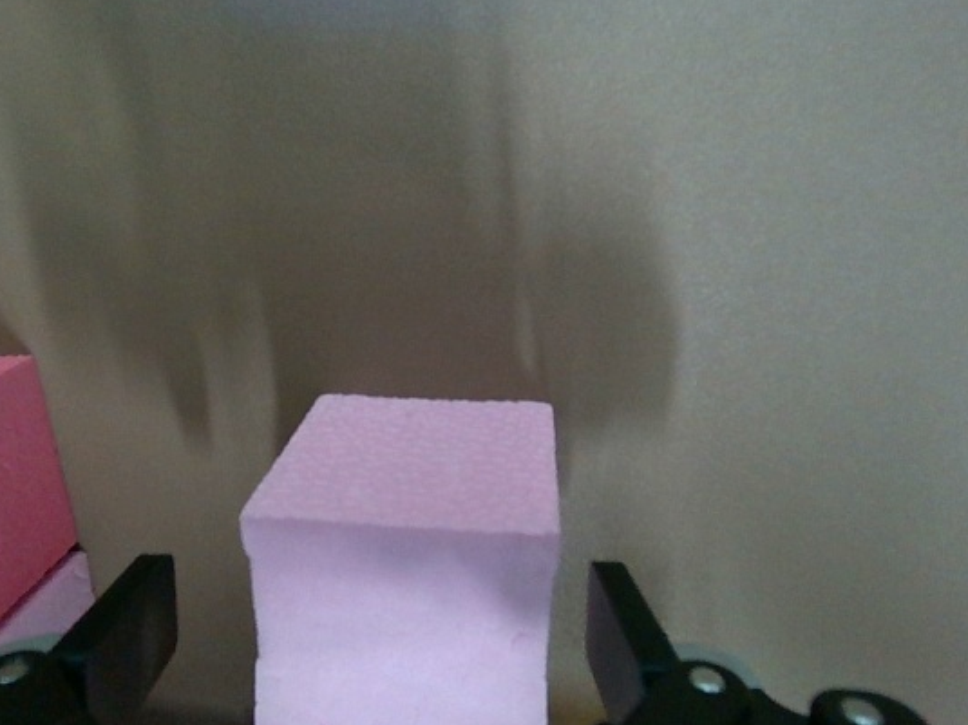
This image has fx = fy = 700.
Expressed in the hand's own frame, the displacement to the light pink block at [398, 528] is 1cm to the right, 3cm up and 4cm back.
